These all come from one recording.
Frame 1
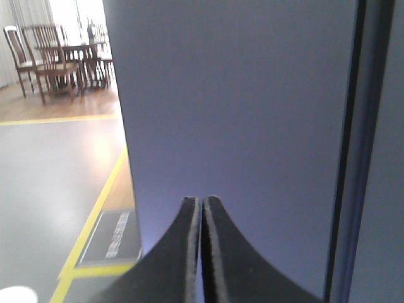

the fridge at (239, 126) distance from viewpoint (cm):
54.7
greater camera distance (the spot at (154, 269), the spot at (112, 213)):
spot at (112, 213)
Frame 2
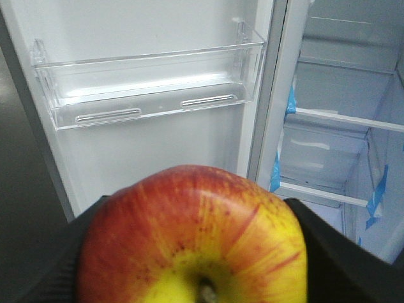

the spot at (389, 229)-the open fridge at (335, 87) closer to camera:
spot at (389, 229)
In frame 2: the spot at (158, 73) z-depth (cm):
45.6
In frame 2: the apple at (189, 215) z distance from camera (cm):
8.4
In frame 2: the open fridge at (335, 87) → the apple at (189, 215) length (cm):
106.0
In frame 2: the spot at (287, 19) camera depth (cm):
47.3
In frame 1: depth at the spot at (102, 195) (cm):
209.2
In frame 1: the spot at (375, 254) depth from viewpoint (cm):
64.3
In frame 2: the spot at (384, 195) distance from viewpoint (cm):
88.9
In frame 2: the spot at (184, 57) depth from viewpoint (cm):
45.9
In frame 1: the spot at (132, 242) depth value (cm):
162.6
